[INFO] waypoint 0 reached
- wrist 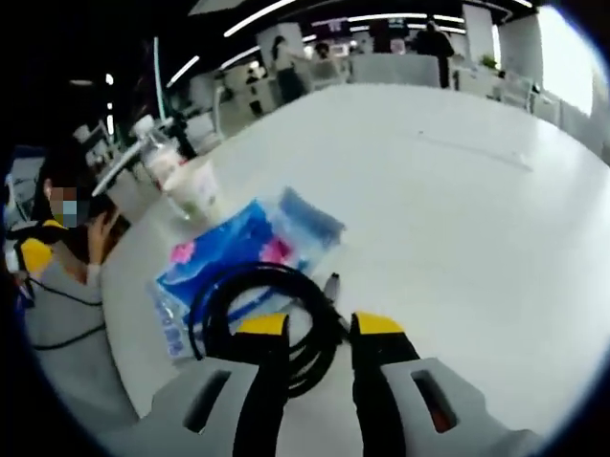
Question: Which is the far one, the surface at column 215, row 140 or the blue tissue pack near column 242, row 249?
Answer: The surface at column 215, row 140

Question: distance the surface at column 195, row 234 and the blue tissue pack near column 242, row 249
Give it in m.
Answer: Approximately 0.133 m

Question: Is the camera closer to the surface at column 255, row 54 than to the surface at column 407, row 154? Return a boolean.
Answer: False

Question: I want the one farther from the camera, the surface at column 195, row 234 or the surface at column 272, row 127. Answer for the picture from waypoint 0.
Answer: The surface at column 272, row 127

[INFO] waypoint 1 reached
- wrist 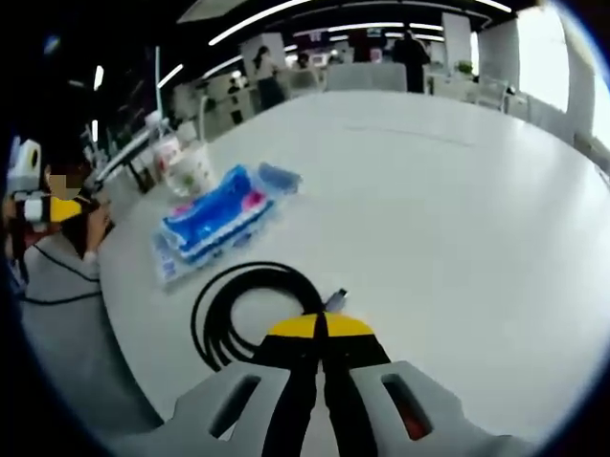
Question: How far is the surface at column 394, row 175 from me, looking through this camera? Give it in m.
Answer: Approximately 0.248 m

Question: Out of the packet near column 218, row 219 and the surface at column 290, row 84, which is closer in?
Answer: The packet near column 218, row 219

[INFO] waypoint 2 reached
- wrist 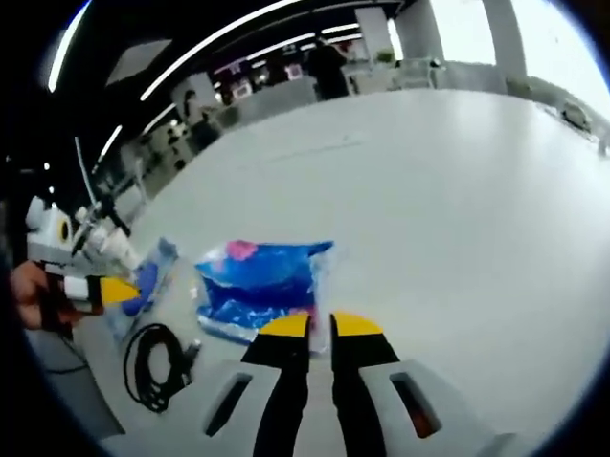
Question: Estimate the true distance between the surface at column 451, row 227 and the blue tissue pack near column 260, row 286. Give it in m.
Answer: Approximately 0.184 m

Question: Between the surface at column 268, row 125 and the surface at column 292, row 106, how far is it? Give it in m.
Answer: Approximately 0.256 m

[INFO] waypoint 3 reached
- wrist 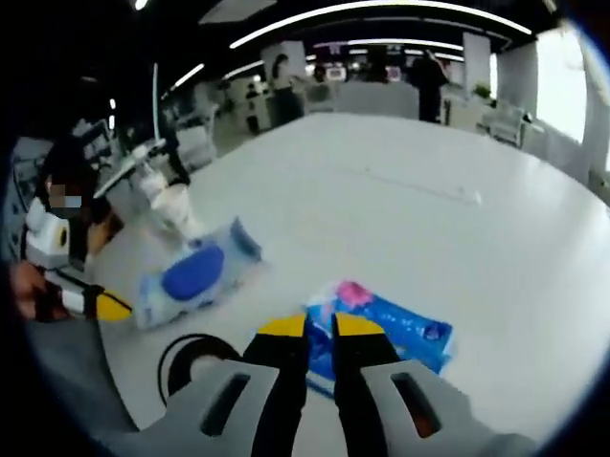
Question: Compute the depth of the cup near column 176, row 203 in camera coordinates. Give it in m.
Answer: Approximately 0.273 m

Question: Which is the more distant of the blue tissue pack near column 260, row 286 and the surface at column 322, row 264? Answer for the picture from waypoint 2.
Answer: The surface at column 322, row 264

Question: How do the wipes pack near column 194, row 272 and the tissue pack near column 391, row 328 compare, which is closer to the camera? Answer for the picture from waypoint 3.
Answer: The tissue pack

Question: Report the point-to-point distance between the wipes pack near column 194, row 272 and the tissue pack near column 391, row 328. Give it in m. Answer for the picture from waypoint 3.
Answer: Approximately 0.248 m

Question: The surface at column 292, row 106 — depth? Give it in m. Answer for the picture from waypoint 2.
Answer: Approximately 0.905 m

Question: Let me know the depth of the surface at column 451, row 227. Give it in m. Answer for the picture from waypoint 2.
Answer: Approximately 0.160 m

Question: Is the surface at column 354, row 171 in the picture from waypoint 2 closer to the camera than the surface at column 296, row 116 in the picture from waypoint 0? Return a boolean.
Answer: True

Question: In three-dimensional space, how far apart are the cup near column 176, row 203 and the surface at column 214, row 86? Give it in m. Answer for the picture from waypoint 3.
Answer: Approximately 4.646 m

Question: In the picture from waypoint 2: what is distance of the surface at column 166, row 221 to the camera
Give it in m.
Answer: Approximately 0.400 m

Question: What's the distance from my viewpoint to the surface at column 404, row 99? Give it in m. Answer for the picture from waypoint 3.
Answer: Approximately 0.740 m

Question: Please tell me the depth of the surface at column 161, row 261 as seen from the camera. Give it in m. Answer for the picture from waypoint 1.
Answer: Approximately 0.199 m

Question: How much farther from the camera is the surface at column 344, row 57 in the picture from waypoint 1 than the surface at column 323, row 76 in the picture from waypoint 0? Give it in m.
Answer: 0.410 m

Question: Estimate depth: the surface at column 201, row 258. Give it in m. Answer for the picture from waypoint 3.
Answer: Approximately 0.263 m

